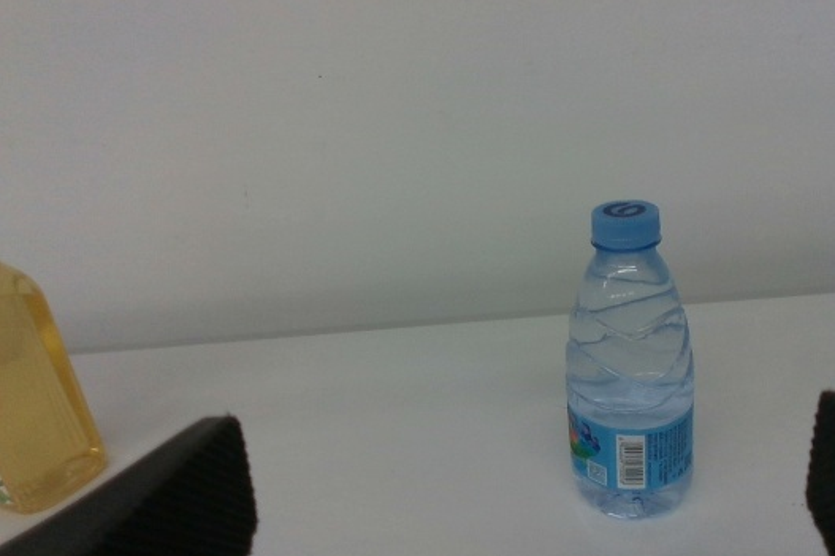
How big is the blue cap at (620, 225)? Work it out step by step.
Actual size ≈ 2.9 cm
Edge pixels: (591, 225), (658, 225)
Size in pixels = 658 − 591 = 67 px
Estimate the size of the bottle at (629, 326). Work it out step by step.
Actual size ≈ 16.1 cm
Edge pixels: (629, 201), (629, 517)
Size in pixels = 517 − 201 = 316 px
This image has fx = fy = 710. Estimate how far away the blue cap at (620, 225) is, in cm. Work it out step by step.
Distance from the camera = focal length × actual size ÷ size in pixels = 710 × 2.9 ÷ 67 = 30.7 cm
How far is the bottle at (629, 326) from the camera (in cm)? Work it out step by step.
Distance from the camera = focal length × actual size ÷ size in pixels = 710 × 16.1 ÷ 316 = 36.2 cm
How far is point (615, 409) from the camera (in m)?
0.337
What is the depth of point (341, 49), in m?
0.567
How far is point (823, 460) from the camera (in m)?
0.113
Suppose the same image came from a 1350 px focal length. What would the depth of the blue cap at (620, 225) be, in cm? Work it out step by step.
Distance from the camera = focal length × actual size ÷ size in pixels = 1350 × 2.9 ÷ 67 = 58.4 cm
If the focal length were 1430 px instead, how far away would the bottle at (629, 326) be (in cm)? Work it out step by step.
Distance from the camera = focal length × actual size ÷ size in pixels = 1430 × 16.1 ÷ 316 = 72.9 cm
